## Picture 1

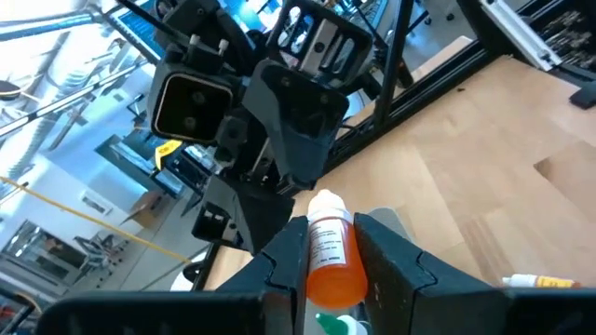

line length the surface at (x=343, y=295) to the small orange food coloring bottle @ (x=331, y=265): 1 cm
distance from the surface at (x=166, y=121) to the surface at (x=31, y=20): 467 cm
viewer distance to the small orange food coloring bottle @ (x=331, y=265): 8 cm
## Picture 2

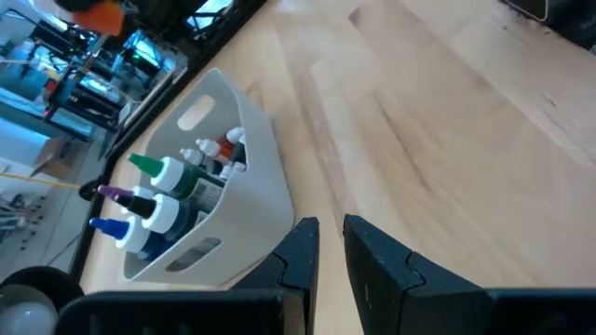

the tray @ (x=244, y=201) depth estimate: 21 cm
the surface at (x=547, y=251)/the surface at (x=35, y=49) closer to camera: The surface at (x=547, y=251)
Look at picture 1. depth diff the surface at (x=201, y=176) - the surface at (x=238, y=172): 444 cm
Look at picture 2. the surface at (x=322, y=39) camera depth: 36 cm
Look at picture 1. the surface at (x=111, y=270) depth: 492 cm
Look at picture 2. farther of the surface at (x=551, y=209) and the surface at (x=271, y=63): The surface at (x=271, y=63)
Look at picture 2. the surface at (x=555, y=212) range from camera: 15 cm
